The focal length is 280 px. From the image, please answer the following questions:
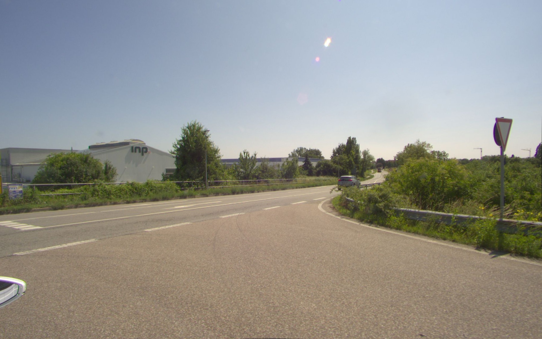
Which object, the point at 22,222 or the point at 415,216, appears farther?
the point at 22,222

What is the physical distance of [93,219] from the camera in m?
10.1

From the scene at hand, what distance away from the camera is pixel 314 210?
12516mm

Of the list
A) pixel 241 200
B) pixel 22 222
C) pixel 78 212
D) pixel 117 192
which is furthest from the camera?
pixel 117 192

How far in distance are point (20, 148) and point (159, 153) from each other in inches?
1022

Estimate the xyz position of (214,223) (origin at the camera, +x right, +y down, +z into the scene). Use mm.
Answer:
(-1819, 1524, 8916)

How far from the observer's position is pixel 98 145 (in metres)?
62.7

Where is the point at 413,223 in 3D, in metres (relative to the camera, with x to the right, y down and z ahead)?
(4.01, 1.31, 7.80)

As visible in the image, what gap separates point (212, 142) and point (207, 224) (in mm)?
21474

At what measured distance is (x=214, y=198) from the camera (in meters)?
21.3

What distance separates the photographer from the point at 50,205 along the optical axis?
47.6 ft

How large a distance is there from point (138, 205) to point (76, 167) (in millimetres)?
16308

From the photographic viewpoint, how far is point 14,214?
1237 centimetres

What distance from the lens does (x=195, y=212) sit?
12.0 metres

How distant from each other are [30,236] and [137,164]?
175 ft

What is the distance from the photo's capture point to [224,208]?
13.8m

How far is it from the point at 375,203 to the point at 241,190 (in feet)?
65.1

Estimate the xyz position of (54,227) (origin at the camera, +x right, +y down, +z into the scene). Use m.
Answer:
(-6.71, 1.56, 8.58)

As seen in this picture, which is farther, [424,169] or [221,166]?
[221,166]

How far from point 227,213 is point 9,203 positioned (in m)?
10.8

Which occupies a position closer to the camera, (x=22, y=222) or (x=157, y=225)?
(x=157, y=225)

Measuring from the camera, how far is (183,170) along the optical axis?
27.2 meters

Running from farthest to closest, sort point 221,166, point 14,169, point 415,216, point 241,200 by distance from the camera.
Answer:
point 14,169, point 221,166, point 241,200, point 415,216
